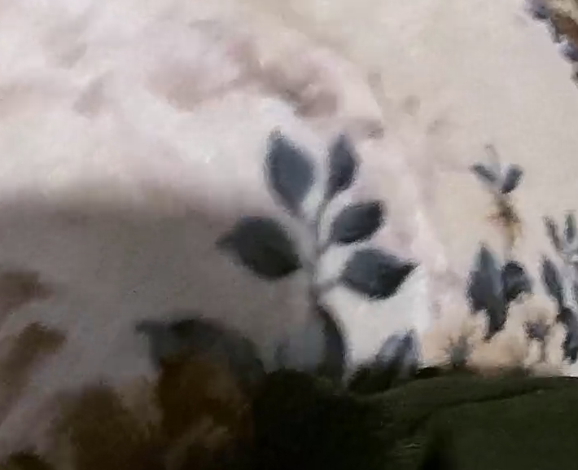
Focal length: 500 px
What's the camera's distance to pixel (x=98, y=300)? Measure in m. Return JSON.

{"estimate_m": 0.115}

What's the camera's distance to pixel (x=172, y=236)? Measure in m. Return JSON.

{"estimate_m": 0.131}

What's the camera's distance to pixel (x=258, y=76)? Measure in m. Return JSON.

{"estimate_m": 0.160}

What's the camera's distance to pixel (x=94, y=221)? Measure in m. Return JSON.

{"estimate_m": 0.120}

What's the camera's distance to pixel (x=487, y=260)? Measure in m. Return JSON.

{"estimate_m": 0.203}

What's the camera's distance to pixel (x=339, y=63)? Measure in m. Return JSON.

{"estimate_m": 0.182}

